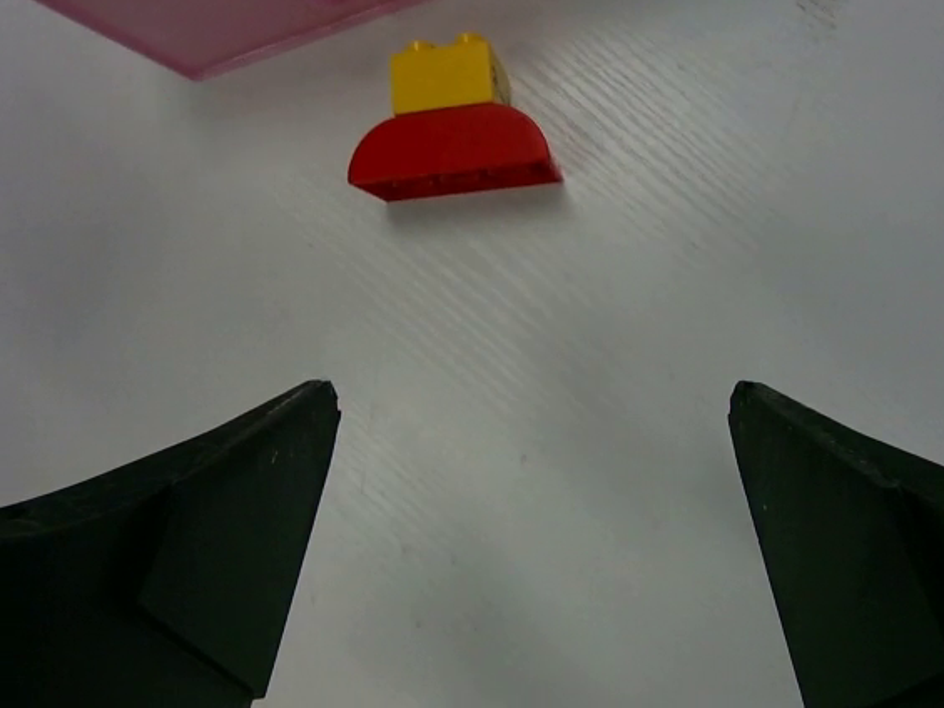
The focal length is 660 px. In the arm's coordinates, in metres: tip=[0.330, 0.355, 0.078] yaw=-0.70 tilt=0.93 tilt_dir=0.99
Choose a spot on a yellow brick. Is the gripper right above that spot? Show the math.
Yellow brick: pixel (431, 77)
Spot straight below the gripper: (566, 381)
Gap right in the picture ≈ -0.036 m
Gap up in the picture ≈ 0.093 m
Picture right, in the arm's axes = (cos(yaw), sin(yaw)) = (cos(-0.70), sin(-0.70)) = (0.765, -0.644)
Picture up, in the arm's axes = (-sin(yaw), cos(yaw)) = (0.644, 0.765)
Move = gap right × picture right + gap up × picture up = -0.036 × (0.765, -0.644) + 0.093 × (0.644, 0.765) = (0.032, 0.094) m
Goal = tip + move = (0.330, 0.355) + (0.032, 0.094) = (0.362, 0.449) m
Length of the move = √(0.032² + 0.094²) = 0.099 m
Lined up (within 0.02 m)? 0.099 ≥ 0.02, so no
